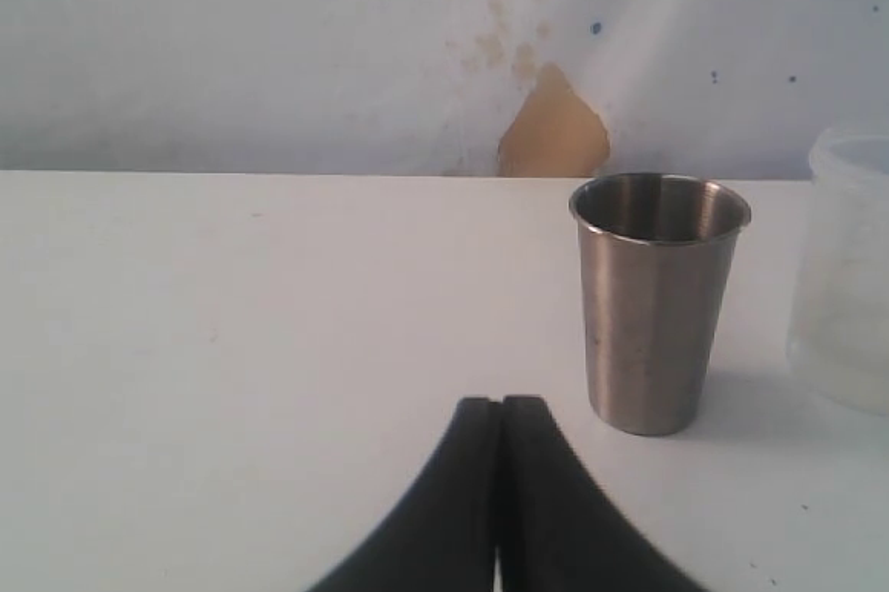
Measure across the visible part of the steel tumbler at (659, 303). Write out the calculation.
Actual size ≈ 13.9 cm
Edges: (659, 174), (659, 434)
Size in the image = 434 - 174 = 260 px
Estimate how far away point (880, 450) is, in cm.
39.4
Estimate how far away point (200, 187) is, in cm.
70.3
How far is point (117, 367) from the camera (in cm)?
45.4
